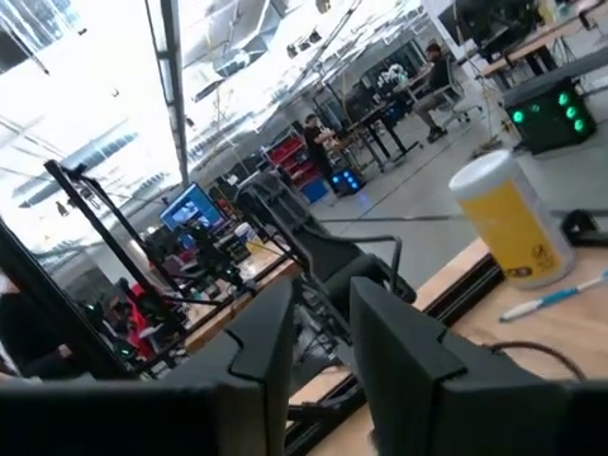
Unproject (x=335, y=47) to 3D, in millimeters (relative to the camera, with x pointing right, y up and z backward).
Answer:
(404, 2380, -5411)

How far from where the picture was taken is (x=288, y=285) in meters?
0.098

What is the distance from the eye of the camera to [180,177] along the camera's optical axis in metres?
5.061

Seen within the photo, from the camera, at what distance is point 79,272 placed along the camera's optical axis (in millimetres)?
4424

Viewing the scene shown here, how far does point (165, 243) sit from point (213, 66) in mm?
2812

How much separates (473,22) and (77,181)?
3757mm

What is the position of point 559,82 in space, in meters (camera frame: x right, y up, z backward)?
(1.930, 1.099, -3.167)

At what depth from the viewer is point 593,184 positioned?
2.583 meters

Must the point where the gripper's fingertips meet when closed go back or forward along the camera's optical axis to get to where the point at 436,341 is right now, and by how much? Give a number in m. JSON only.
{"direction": "back", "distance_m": 0.038}

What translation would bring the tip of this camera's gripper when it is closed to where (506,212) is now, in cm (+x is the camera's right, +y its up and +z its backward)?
(30.6, 4.2, -53.7)

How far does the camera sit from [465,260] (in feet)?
2.975

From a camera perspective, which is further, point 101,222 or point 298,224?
point 101,222

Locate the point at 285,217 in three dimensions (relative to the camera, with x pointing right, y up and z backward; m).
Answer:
(-0.024, 0.014, -0.532)

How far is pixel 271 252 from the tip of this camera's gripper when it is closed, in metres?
2.226

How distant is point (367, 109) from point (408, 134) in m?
0.749

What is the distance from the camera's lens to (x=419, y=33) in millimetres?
5354

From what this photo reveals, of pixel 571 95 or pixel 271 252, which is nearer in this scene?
pixel 271 252

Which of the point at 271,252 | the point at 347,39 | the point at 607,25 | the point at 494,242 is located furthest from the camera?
the point at 347,39

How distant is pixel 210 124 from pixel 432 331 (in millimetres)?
5433

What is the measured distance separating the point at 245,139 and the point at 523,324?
500.6cm

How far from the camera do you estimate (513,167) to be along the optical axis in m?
0.644

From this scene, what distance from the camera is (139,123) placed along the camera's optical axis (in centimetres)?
476.5

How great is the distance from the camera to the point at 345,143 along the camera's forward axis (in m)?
5.749

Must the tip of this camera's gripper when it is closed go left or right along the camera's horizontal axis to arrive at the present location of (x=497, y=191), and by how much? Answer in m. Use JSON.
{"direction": "right", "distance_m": 0.289}

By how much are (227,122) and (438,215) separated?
115.41 inches

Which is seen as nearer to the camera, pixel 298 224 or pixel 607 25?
pixel 298 224

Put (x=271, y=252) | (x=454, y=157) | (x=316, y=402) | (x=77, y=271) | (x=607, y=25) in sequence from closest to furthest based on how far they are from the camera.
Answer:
1. (x=316, y=402)
2. (x=271, y=252)
3. (x=607, y=25)
4. (x=77, y=271)
5. (x=454, y=157)
